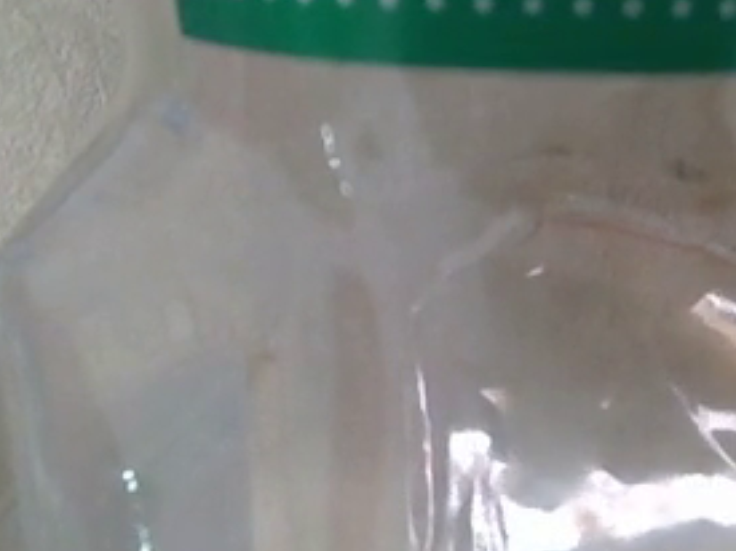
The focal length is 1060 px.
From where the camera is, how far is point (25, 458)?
0.13 m

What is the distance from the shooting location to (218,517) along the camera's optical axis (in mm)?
115

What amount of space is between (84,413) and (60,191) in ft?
0.08

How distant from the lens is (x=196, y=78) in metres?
0.11

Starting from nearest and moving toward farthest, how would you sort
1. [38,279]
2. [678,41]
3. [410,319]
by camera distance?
[678,41]
[410,319]
[38,279]

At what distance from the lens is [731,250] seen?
8.7 centimetres

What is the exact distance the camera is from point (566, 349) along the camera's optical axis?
96 mm

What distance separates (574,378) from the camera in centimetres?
9.7

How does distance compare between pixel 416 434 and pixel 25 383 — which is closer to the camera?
pixel 416 434

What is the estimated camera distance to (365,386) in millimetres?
108

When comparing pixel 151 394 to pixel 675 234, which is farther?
pixel 151 394

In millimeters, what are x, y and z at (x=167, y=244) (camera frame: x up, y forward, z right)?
(3, 117, -21)

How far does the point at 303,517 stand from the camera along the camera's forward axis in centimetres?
11.0

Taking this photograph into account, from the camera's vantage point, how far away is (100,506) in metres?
0.12

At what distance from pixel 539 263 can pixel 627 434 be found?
0.02 m

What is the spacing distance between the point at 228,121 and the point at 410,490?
0.04 meters

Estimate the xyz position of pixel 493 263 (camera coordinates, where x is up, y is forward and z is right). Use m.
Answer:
(0.001, 0.098, 0.012)

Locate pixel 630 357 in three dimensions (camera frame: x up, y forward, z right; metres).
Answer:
(-0.007, 0.093, 0.024)

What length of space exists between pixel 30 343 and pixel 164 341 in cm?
1.8

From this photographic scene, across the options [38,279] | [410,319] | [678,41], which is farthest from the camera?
[38,279]

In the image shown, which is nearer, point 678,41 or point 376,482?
point 678,41

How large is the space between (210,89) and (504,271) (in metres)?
0.03
